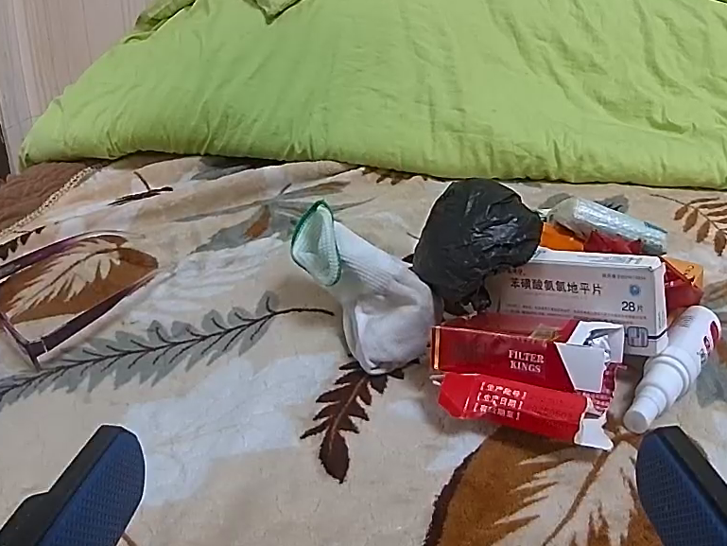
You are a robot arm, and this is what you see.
Suppose a hand passes sideways just in front of the lens, blocking the white sock seen at <378, 305> later than the white spray bottle seen at <668, 368>. From which side, right or left, did it enter? Return JSON.
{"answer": "right"}
A person stands across from the camera looking straight at it. To that person, is the white spray bottle seen at <668, 368> on the left or right side of the white sock seen at <378, 305>? Return JSON.
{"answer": "left"}
